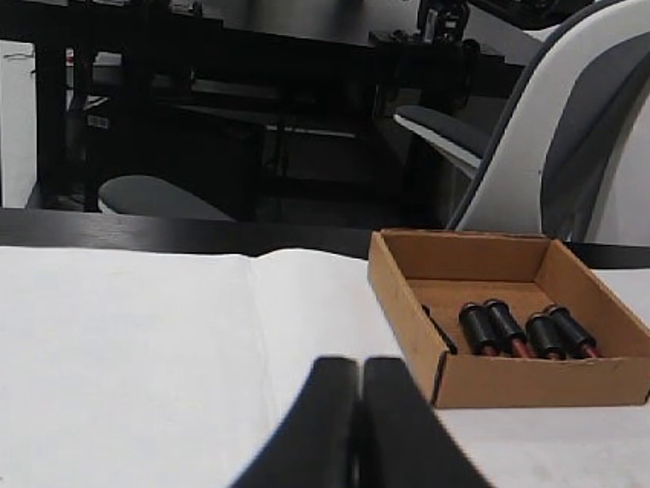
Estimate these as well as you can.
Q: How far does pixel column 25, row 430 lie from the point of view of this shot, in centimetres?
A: 38.3
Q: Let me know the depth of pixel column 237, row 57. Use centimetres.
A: 125.3
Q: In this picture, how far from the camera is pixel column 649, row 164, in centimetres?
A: 131.5
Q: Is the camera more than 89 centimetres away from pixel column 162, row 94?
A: yep
